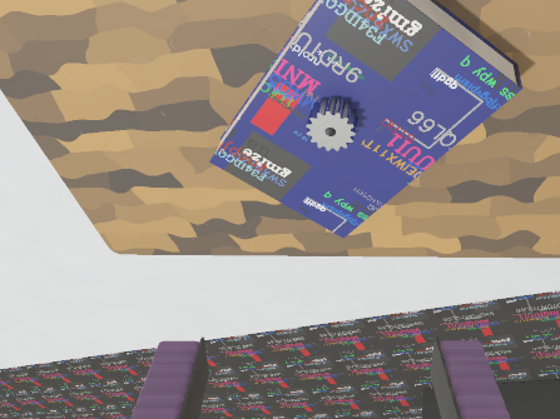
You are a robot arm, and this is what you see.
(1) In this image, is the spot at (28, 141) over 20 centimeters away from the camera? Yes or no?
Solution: yes
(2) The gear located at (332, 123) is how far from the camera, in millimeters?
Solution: 361 millimeters
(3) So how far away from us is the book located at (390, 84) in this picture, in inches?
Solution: 13.8 inches
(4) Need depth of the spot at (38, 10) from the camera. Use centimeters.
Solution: 40.8 centimeters
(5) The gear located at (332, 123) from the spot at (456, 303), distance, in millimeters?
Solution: 296 millimeters
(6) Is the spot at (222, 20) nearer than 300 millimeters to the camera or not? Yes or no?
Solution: no
